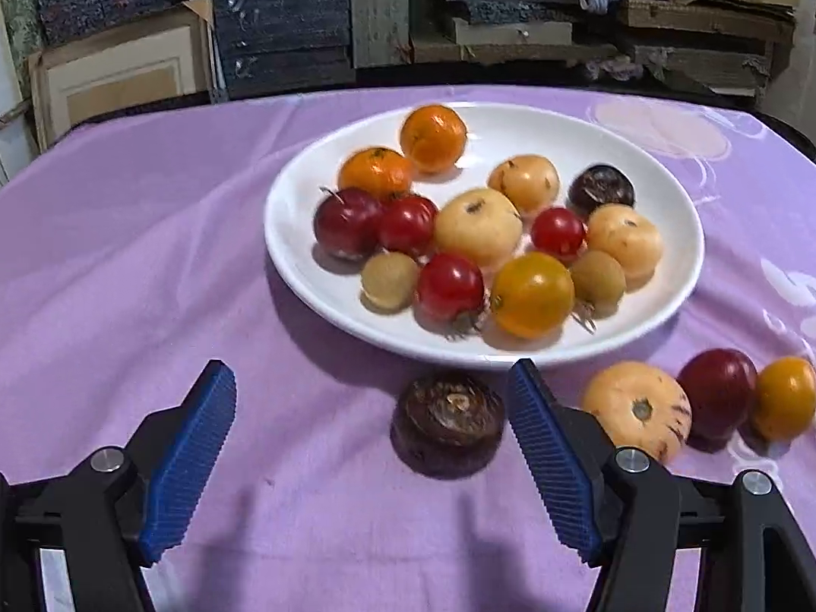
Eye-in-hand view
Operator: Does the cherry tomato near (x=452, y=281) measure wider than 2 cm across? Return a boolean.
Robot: True
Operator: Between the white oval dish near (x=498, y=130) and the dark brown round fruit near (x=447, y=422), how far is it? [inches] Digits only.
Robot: 10.0
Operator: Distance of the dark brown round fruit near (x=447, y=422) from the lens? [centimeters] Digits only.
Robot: 16.3
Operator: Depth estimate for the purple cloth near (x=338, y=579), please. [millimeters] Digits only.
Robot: 135
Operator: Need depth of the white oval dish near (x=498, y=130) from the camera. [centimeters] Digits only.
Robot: 35.0
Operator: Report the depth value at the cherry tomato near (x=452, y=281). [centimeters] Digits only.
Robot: 20.6
